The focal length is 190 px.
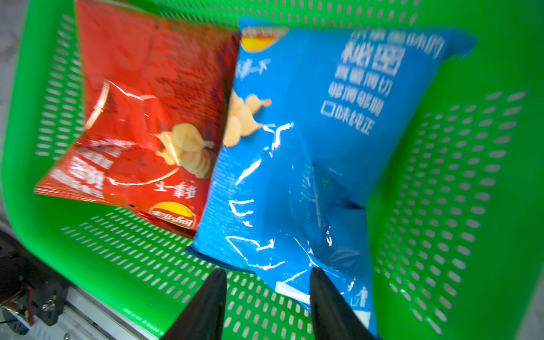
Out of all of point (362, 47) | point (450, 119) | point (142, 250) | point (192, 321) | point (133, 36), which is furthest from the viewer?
point (142, 250)

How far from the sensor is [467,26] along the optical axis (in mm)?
114

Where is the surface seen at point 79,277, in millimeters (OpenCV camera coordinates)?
(-149, 80, 150)

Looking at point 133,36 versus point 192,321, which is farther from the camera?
point 133,36

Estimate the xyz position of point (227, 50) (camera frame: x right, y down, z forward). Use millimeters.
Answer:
(-37, -101, 175)

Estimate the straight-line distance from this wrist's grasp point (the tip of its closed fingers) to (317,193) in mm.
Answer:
52

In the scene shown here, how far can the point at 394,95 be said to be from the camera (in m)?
0.111

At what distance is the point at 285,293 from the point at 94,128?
0.645 feet

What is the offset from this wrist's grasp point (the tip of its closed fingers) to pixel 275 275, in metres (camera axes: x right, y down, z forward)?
(0.005, 0.021, 0.040)

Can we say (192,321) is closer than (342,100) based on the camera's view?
Yes

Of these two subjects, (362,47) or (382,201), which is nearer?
(362,47)

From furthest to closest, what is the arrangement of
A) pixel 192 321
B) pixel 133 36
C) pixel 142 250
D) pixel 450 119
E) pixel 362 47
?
pixel 142 250
pixel 133 36
pixel 450 119
pixel 362 47
pixel 192 321

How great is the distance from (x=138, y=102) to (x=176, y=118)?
0.103 ft

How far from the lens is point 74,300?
0.954ft

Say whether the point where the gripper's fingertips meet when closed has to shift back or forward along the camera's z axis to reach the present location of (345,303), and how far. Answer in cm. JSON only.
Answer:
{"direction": "back", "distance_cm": 2.6}

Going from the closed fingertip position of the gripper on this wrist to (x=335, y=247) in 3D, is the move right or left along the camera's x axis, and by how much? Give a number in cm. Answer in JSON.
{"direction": "right", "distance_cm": 4.2}

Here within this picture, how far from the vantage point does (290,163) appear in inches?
4.87

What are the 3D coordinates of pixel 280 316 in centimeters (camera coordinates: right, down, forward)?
(1.0, 10.7, 14.8)

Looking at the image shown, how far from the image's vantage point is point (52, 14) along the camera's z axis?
17.2 cm

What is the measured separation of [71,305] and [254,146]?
0.398 metres

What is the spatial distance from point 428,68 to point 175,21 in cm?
19.4

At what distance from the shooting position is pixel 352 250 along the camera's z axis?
0.120 meters

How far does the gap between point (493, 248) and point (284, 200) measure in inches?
4.12

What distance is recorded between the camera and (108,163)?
0.167 m

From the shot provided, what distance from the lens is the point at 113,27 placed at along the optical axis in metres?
0.152

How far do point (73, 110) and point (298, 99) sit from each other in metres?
0.238

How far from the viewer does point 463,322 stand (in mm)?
94
